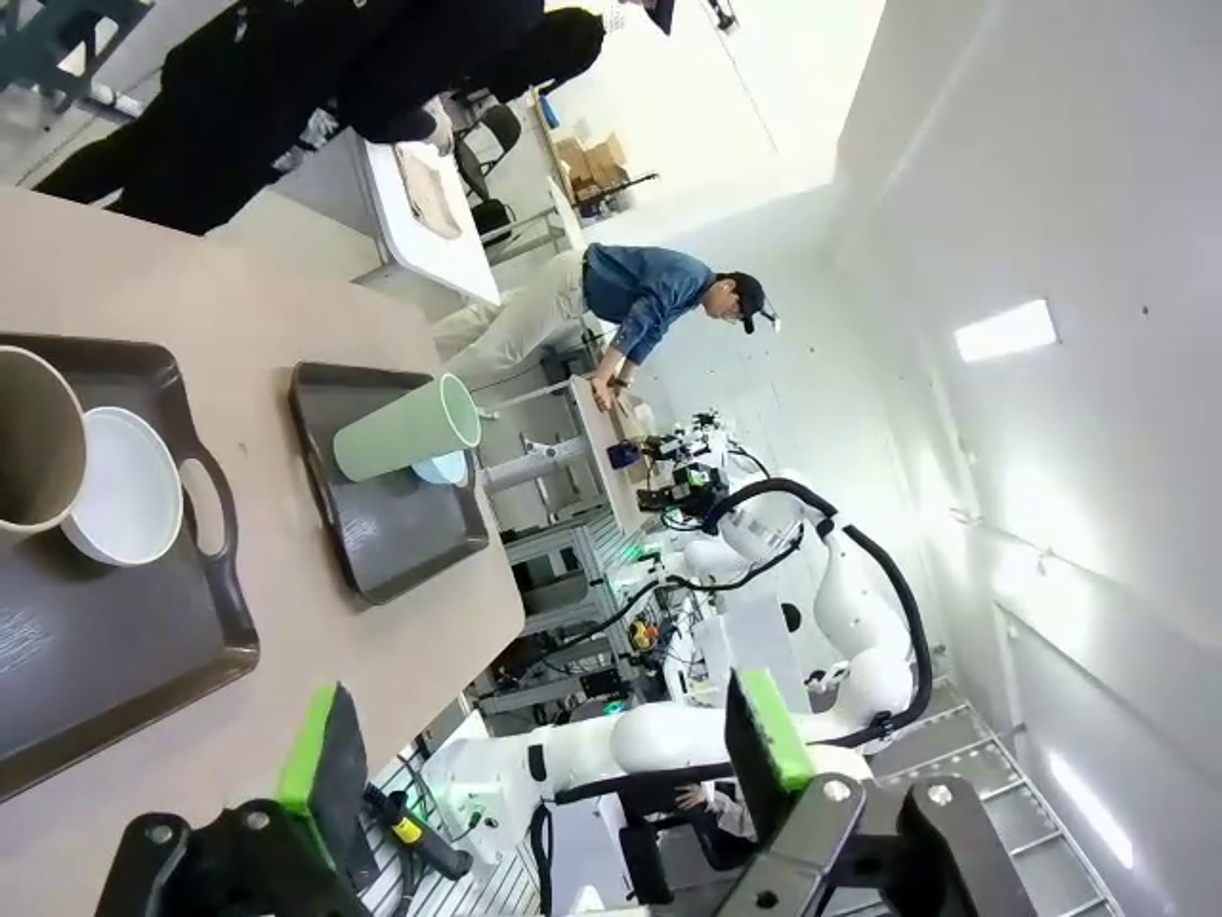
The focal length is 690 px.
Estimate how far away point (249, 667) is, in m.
0.497
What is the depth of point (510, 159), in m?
4.450
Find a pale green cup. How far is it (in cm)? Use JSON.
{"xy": [426, 425], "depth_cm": 72.7}
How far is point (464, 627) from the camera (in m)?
0.950
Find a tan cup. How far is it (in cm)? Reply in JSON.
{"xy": [41, 409], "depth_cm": 26.2}
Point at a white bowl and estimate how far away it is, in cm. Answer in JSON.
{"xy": [125, 520], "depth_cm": 42.6}
